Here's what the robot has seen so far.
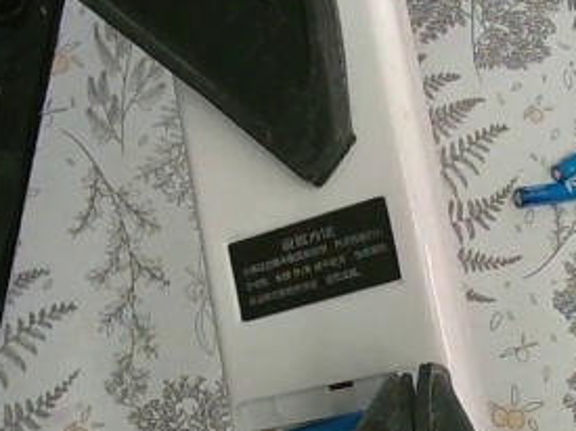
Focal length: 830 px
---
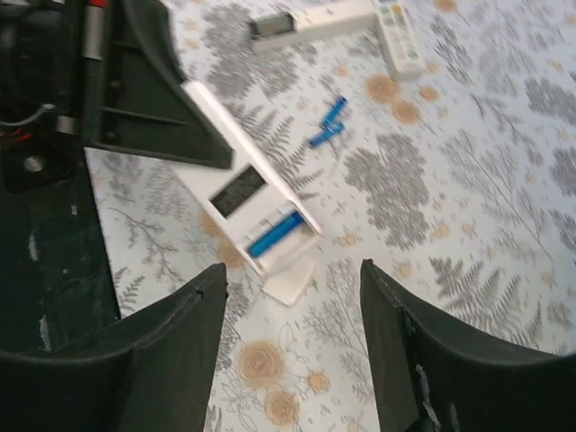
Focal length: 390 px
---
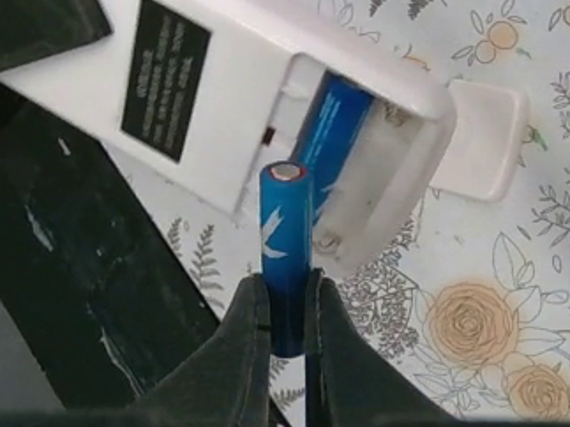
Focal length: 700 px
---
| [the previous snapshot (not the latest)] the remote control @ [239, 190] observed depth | 9.9 inches |
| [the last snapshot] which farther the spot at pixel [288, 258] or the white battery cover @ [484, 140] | The white battery cover @ [484, 140] |
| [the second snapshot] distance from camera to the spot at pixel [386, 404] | 4.1 inches |
